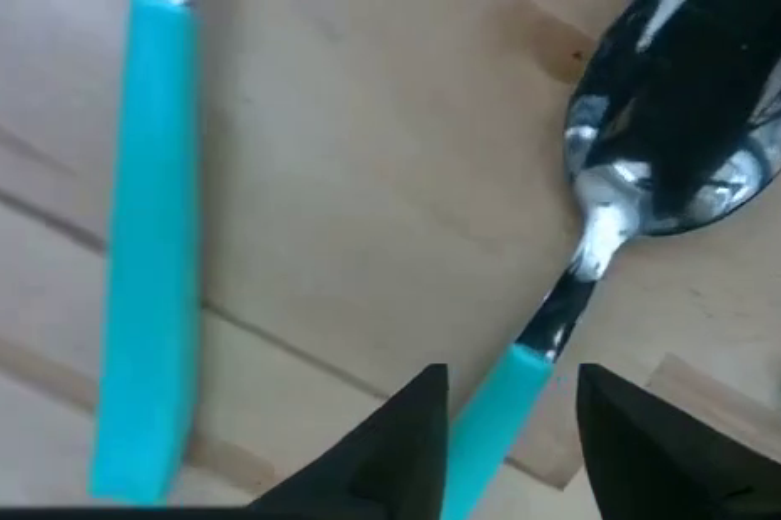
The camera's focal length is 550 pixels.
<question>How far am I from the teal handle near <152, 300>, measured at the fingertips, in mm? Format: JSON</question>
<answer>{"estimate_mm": 76}</answer>
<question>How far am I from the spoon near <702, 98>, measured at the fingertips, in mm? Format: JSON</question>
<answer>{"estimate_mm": 61}</answer>
